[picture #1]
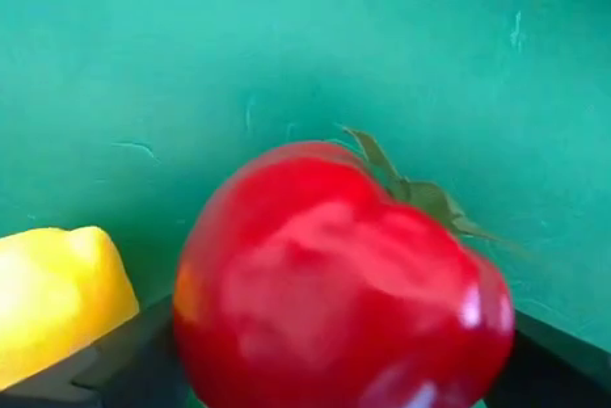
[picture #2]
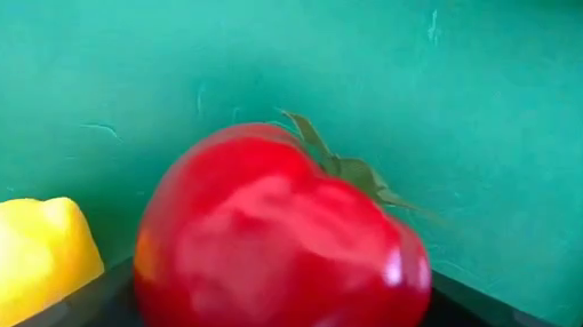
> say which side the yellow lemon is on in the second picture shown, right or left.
left
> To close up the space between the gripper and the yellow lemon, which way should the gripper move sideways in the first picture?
left
